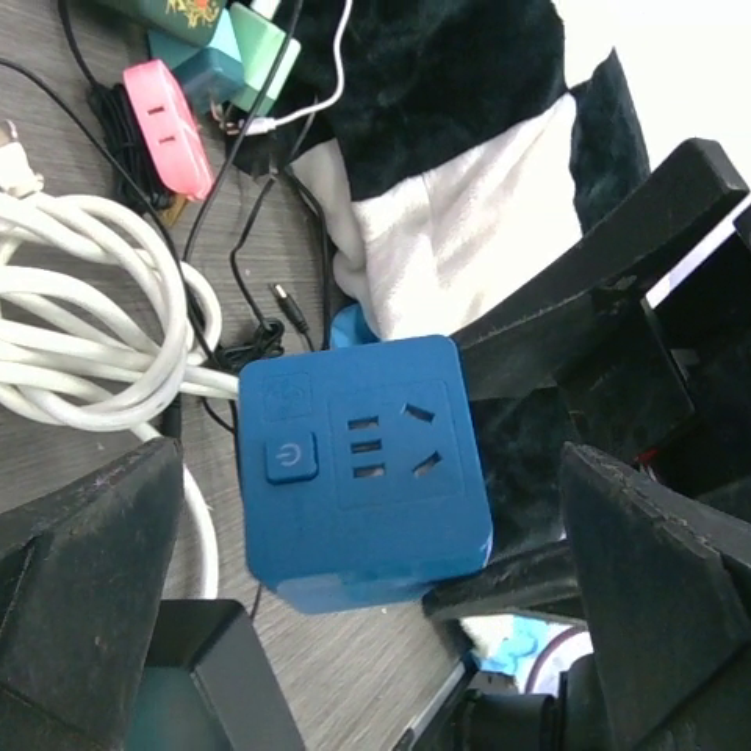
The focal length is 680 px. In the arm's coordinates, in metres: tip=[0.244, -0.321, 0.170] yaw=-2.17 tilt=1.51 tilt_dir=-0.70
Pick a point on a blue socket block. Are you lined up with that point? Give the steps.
Blue socket block: pixel (360, 473)
Spot straight below the gripper: (270, 488)
Offset right in the picture: about 0.012 m
Offset up in the picture: about 0.004 m
Picture right, in the arm's axes = (cos(yaw), sin(yaw)) = (cos(-2.17), sin(-2.17)) = (-0.564, -0.826)
Picture up, in the arm's axes = (-sin(yaw), cos(yaw)) = (0.826, -0.564)
Move = offset right * picture right + offset up * picture up = 0.012 * (-0.564, -0.826) + 0.004 * (0.826, -0.564) = (-0.003, -0.012) m
New position = tip + move = (0.244, -0.321) + (-0.003, -0.012) = (0.241, -0.333) m
Distance to move = sqrt((-0.003)^2 + (-0.012)^2) = 0.012 m
Lined up (within 0.02 m)? 0.012 < 0.02, so yes
